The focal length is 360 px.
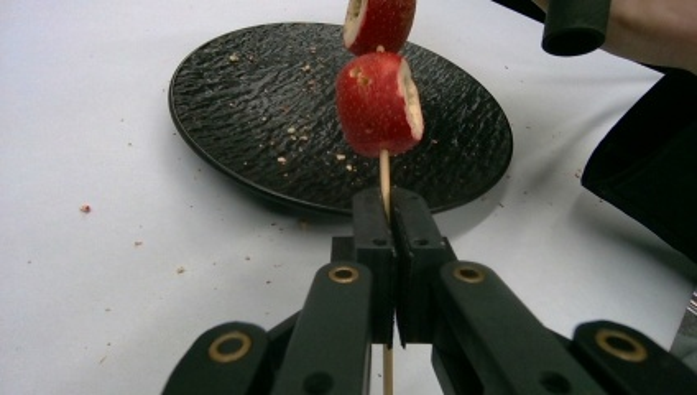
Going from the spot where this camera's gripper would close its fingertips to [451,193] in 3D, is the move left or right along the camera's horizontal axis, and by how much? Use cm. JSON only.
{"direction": "right", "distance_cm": 4.1}

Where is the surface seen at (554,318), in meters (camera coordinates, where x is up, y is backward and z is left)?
(-0.054, -0.159, -0.092)

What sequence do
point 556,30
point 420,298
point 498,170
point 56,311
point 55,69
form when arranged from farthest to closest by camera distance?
point 55,69
point 498,170
point 556,30
point 56,311
point 420,298

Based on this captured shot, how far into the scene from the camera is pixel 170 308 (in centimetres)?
13.5

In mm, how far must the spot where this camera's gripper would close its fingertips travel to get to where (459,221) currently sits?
94

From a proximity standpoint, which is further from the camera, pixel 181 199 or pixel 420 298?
pixel 181 199

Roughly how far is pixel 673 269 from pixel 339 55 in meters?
0.25

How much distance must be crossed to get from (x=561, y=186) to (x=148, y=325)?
238 mm

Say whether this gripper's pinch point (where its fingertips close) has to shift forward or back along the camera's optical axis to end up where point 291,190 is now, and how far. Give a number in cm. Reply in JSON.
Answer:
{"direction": "forward", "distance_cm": 4.6}

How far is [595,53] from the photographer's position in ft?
1.38

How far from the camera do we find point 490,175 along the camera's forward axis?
190mm

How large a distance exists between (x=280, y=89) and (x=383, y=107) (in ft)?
0.55

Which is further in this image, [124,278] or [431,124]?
[431,124]

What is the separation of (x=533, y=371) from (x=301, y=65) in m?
0.25

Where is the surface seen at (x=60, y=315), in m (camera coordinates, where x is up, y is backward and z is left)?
(-0.042, -0.127, 0.104)

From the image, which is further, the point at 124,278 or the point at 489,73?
the point at 489,73

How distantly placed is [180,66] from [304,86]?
0.257 ft

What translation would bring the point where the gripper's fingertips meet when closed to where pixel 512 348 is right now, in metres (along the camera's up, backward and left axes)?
(-0.013, 0.065, -0.013)

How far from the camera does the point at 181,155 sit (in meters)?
0.19

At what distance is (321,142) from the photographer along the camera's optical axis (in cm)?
20.5

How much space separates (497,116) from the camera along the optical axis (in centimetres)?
23.6

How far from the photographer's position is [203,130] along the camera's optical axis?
0.587ft

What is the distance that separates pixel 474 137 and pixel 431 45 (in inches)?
7.11

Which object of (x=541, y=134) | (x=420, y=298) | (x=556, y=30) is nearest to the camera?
(x=420, y=298)

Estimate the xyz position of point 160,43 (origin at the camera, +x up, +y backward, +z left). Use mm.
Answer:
(119, -274, 146)

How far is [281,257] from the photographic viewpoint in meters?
0.16

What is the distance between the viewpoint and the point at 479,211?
0.20 m
